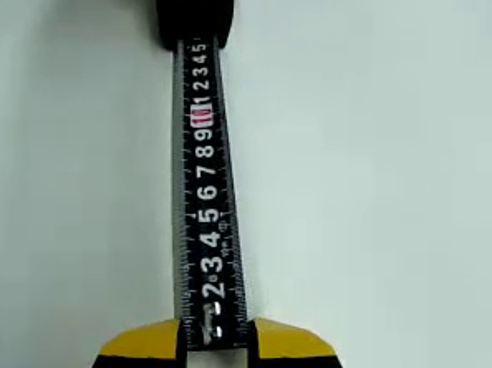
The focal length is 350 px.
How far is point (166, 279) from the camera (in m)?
0.136
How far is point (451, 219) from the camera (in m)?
0.147
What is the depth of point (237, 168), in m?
0.163
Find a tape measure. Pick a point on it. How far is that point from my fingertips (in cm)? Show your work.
Where the fingertips would meet: at (230, 317), depth ~ 12.5 cm
Tape measure: at (211, 295), depth ~ 12.1 cm
Ahead = object depth - fingertip depth = 12.1 - 12.5 = -0.4 cm
Right of the fingertips ~ -0.7 cm
Down from the fingertips ~ -1.1 cm
Distance = sqrt(ahead**2 + right**2 + down**2) = sqrt((-0.4)**2 + (-0.7)**2 + (-1.1)**2) = 1.4 cm
